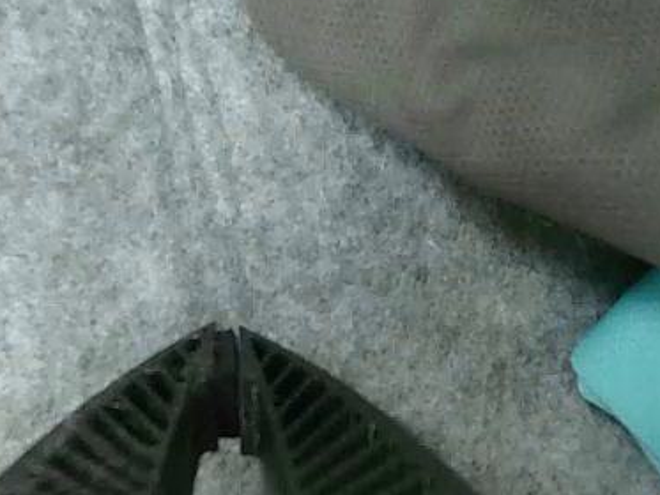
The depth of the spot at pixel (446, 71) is 151 millimeters.
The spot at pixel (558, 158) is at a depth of 151 millimeters.
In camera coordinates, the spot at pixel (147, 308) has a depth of 153 millimeters.
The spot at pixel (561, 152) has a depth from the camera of 151 millimeters.
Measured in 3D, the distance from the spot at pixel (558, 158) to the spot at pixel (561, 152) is 1 millimeter.
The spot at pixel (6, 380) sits 148 millimeters from the camera.
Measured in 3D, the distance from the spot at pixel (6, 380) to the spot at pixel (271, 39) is 84 millimeters.
